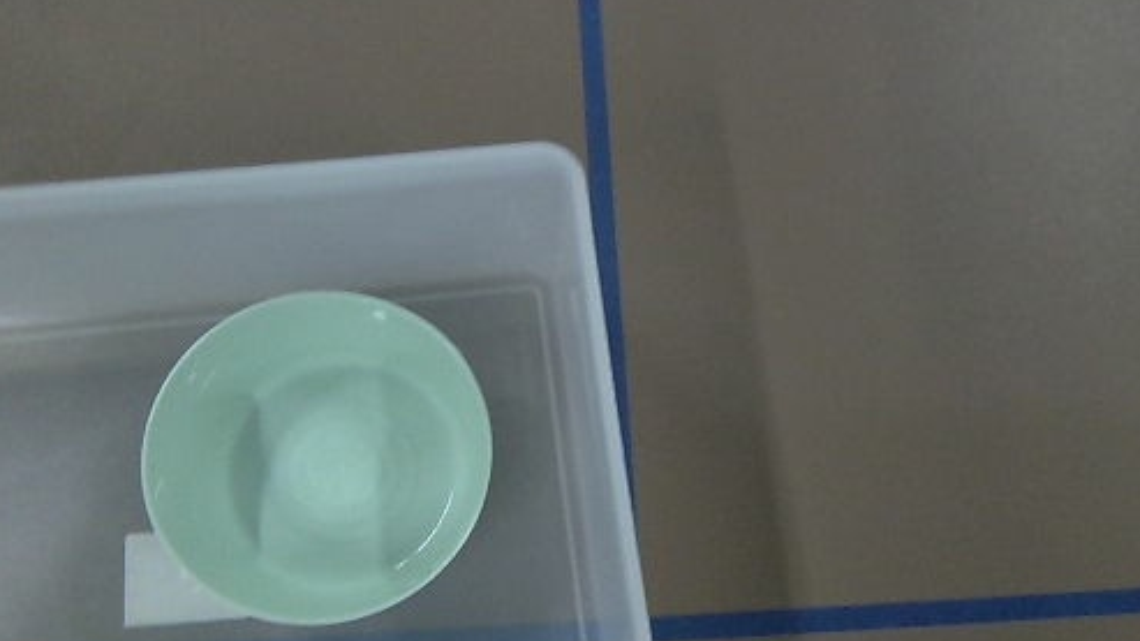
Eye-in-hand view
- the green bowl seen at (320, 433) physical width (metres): 0.122
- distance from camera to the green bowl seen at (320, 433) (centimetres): 42.3
